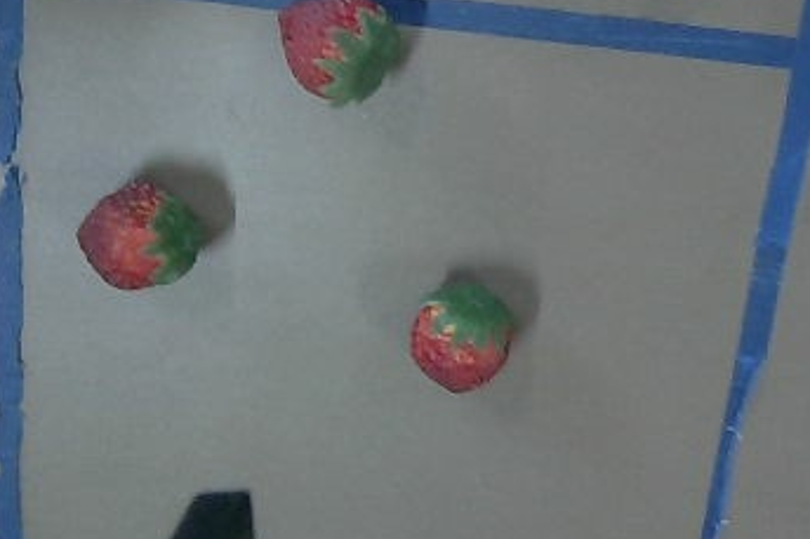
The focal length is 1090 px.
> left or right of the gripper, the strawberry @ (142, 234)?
left
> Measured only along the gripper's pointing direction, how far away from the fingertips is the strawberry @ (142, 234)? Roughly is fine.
16 centimeters
